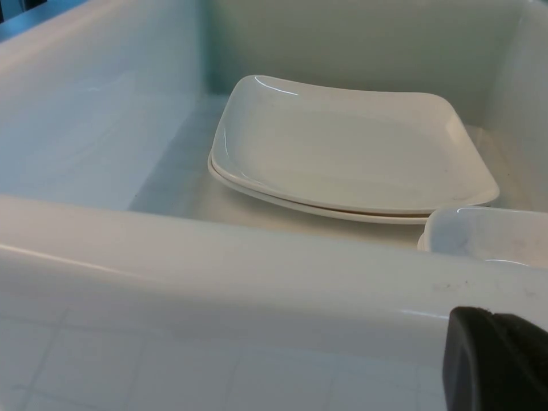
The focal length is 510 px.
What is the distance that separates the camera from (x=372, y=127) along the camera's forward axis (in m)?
0.514

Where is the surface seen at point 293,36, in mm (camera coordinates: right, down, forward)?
(21, -175, 538)

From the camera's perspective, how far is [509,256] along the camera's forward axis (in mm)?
328

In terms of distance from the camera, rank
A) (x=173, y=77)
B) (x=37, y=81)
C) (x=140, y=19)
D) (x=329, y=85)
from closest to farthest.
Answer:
(x=37, y=81) → (x=140, y=19) → (x=173, y=77) → (x=329, y=85)

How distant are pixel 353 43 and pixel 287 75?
77mm

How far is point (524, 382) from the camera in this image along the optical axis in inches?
3.24

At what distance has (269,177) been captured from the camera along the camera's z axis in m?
0.423

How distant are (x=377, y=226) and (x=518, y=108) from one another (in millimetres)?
215

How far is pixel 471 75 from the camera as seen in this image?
1.764 ft

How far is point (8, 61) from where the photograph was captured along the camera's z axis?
0.251 meters

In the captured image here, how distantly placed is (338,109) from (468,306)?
42.9 centimetres

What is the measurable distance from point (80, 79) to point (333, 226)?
0.644 ft

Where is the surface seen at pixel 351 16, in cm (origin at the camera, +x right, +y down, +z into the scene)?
(7.8, -19.1, 52.1)

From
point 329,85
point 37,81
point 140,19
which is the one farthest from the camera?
point 329,85

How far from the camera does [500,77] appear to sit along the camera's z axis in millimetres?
531

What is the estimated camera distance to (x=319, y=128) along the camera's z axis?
0.502 meters

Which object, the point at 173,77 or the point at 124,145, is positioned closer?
the point at 124,145

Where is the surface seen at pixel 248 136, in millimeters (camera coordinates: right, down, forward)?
(-23, -63, 468)

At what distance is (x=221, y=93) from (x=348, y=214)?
0.850ft

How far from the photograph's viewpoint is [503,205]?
1.404 ft

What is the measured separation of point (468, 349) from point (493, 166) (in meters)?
0.434

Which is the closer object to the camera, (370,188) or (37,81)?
(37,81)

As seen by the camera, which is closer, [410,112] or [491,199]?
[491,199]
